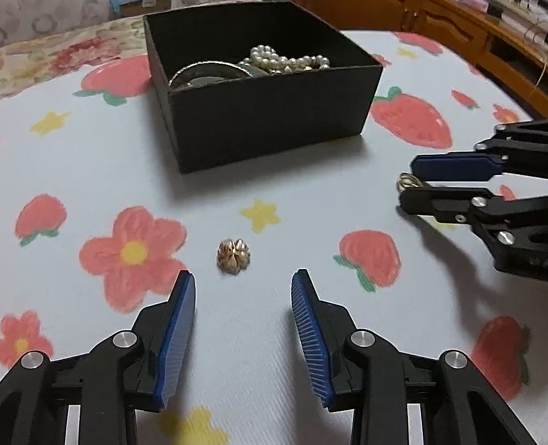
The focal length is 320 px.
Question: If you measured straight from the spot at pixel (412, 207) to the spot at pixel (361, 123) with a ruler, what would you get, in cm? Leave out the unit.
Answer: 6.9

Question: What's the distance from my viewpoint to the spot at pixel (69, 379), in cm? Leave out the unit.
Answer: 5.9

Question: How far is the spot at pixel (361, 123) from where the picture was taken, in cm? Leave out the unit.
Answer: 20.2

Question: Any idea how far the spot at pixel (69, 379) is from the spot at pixel (232, 315), in cm? Leave out the unit.
Answer: 7.9

Question: From the camera, how far is the spot at pixel (10, 147), in cm? Leave out the unit.
Answer: 17.3

